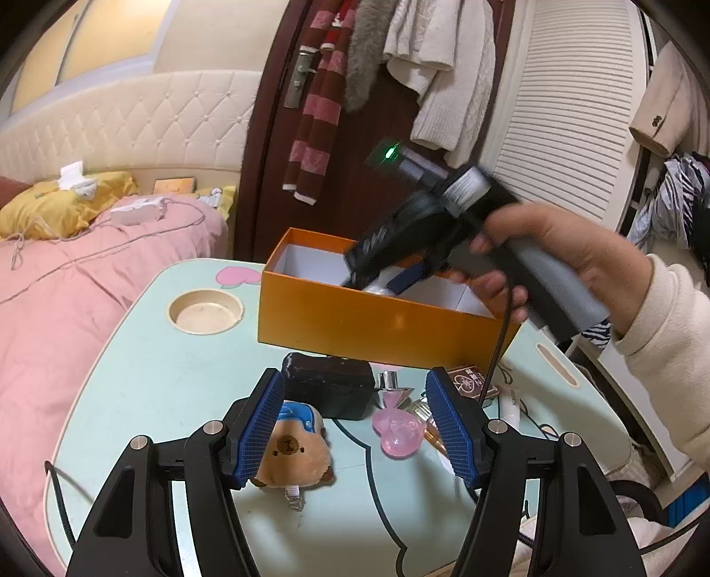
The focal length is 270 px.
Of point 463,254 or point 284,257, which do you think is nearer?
point 463,254

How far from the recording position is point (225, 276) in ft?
0.985

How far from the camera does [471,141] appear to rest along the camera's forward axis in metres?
0.735

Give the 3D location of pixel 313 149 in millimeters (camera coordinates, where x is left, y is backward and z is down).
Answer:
(112, -660, -416)

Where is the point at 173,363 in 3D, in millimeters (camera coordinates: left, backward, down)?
(139, -171, 47)

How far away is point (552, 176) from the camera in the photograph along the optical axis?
0.581 m

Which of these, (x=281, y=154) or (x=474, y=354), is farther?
(x=281, y=154)

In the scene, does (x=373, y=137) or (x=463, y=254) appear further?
(x=373, y=137)

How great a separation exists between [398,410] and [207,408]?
13.1cm

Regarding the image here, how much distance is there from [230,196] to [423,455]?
0.850 m

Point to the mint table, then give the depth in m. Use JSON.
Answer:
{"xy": [178, 377], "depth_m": 0.163}

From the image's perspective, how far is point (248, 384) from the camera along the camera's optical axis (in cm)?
18.1

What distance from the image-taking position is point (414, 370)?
0.240 meters

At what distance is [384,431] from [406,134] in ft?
2.919

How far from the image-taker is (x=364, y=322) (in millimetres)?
207

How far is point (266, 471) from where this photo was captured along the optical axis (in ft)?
0.364

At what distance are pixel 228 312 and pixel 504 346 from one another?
10.94 inches

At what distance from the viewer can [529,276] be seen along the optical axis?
0.146m
